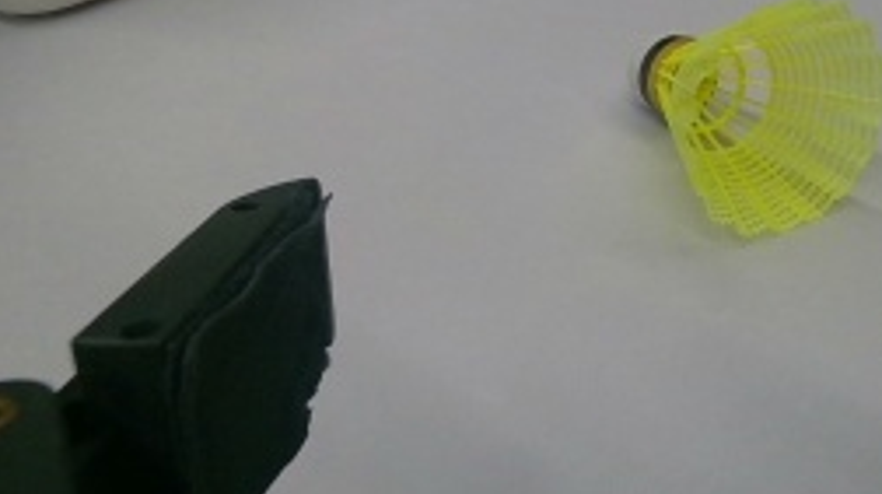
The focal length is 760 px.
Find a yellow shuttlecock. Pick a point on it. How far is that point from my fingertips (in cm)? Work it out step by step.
Where the fingertips would meet: pixel (615, 212), depth ~ 11.2 cm
Yellow shuttlecock: pixel (764, 89), depth ~ 24.7 cm
Forward = object depth - fingertip depth = 24.7 - 11.2 = 13.5 cm
Right of the fingertips ~ 5.9 cm
Down from the fingertips ~ -3.2 cm
Total distance = sqrt(forward**2 + right**2 + down**2) = sqrt(13.5**2 + 5.9**2 + (-3.2)**2) = 15.1 cm
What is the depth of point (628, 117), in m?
0.26
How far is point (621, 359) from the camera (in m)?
0.18
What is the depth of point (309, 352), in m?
0.09
